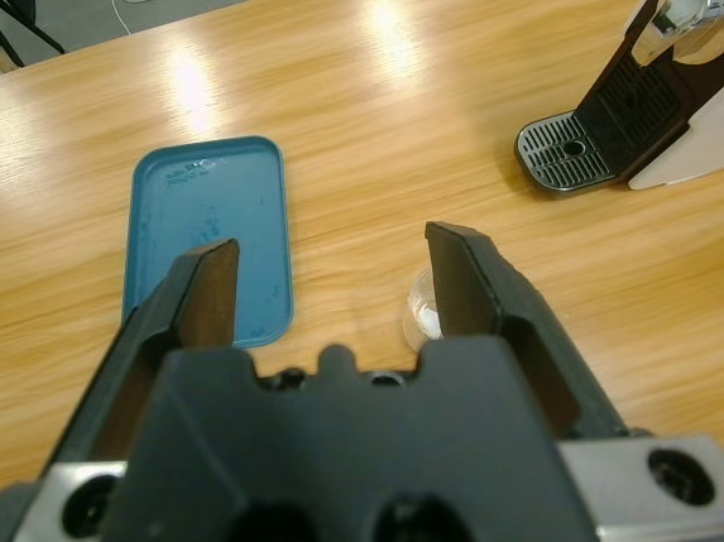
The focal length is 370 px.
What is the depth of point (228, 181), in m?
0.42
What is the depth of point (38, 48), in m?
1.54
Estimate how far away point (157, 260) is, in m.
0.40
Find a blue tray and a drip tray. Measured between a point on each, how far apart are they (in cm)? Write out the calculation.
Blue tray: at (210, 191), depth ≈ 41.9 cm
Drip tray: at (557, 153), depth ≈ 37.3 cm
Difference across the image ≈ 36.2 cm
Depth difference = 41.9 - 37.3 = 4.6 cm
Distance = sqrt(difference across the image^2 + depth difference^2) = sqrt(36.2^2 + 4.6^2) = 36.5 cm
